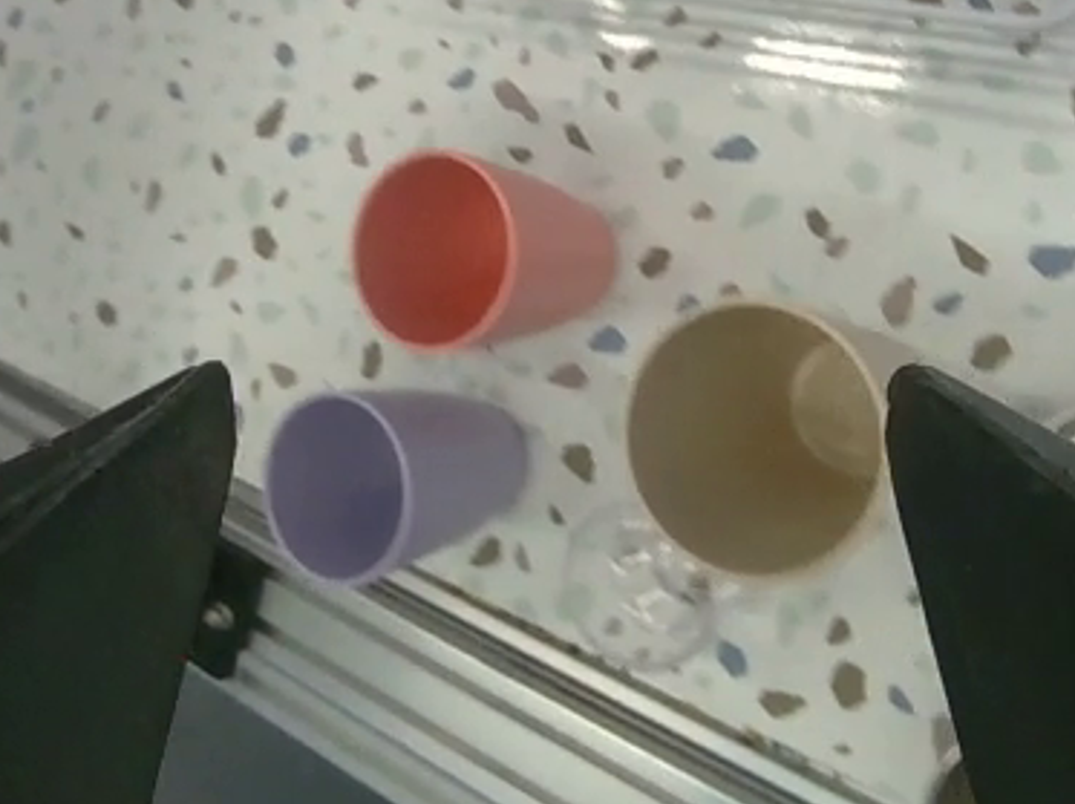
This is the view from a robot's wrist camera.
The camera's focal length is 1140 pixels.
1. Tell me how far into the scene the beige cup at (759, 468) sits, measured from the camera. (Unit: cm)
~40.8 cm
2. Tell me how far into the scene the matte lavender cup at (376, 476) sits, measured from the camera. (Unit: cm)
~50.5 cm
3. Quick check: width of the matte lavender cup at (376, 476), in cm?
~6.9 cm
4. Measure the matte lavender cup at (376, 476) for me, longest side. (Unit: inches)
~4.5 in
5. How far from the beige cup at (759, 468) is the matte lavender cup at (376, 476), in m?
~0.183 m
